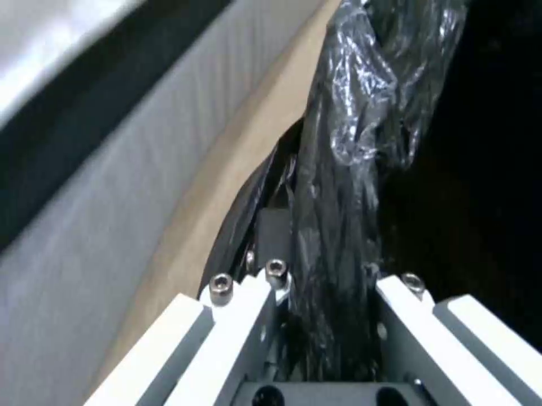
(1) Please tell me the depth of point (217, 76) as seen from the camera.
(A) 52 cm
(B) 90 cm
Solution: A
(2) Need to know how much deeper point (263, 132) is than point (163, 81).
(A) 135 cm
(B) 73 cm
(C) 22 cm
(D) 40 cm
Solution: C
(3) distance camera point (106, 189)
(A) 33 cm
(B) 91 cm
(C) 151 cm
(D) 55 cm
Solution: A
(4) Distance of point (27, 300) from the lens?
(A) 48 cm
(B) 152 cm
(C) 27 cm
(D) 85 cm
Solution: C
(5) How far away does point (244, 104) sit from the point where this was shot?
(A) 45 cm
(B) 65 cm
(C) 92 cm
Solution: B
